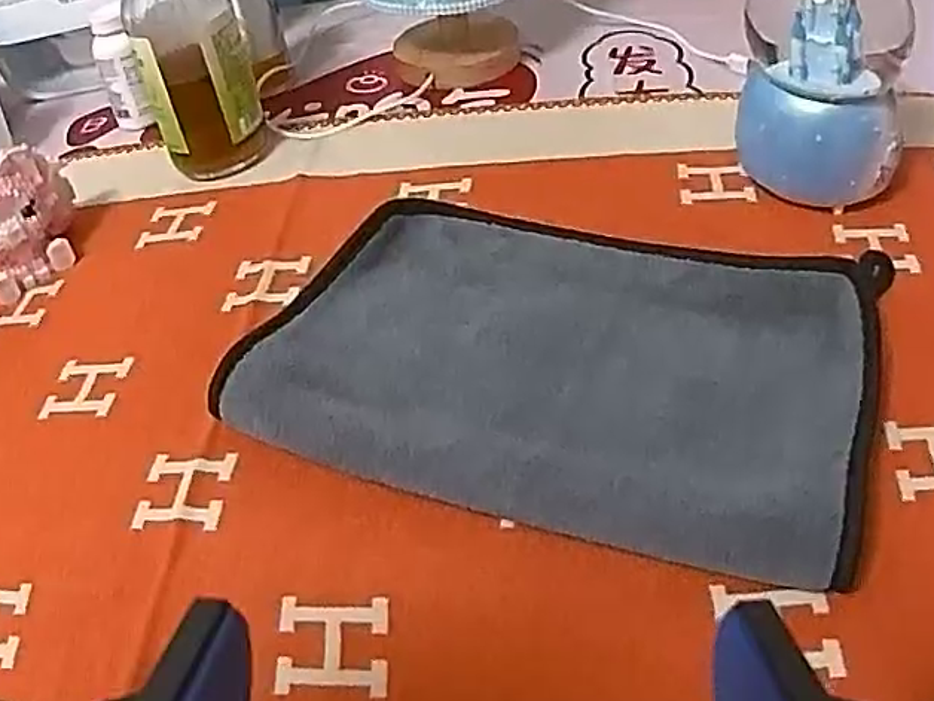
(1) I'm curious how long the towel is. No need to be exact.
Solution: 301 mm
